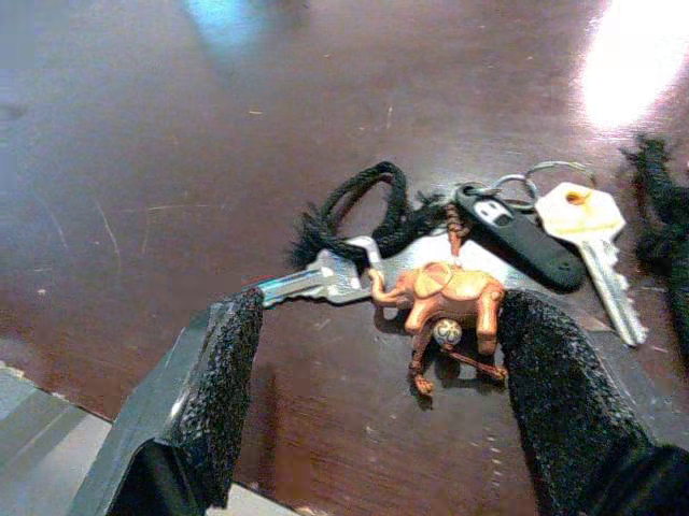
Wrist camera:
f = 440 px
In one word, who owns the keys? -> Unknown
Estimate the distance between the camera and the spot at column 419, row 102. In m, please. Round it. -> 0.16 metres
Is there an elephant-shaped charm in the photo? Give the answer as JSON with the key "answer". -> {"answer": "yes"}
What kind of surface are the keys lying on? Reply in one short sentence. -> They are lying on a dark brown, shiny surface with some scratches.
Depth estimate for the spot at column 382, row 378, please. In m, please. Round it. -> 0.11 metres
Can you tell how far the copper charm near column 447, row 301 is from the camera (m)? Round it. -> 0.11 metres
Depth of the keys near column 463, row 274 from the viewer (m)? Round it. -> 0.11 metres
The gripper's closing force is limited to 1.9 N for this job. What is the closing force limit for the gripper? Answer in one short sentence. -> The closing force limit is 1.9 N.
